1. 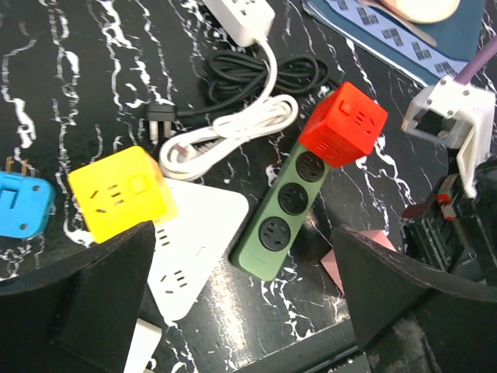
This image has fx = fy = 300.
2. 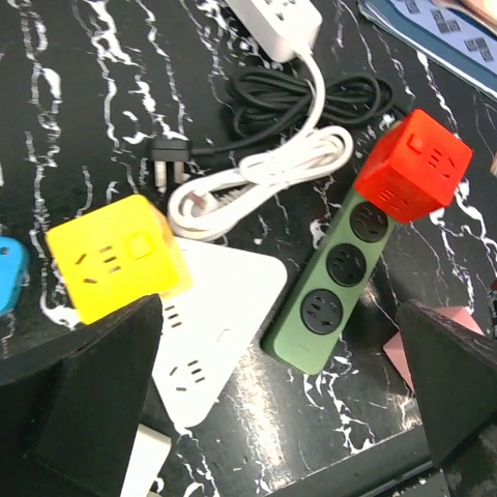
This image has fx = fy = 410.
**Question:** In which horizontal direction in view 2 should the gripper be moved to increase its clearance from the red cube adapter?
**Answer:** left

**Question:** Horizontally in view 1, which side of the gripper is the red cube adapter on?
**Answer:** right

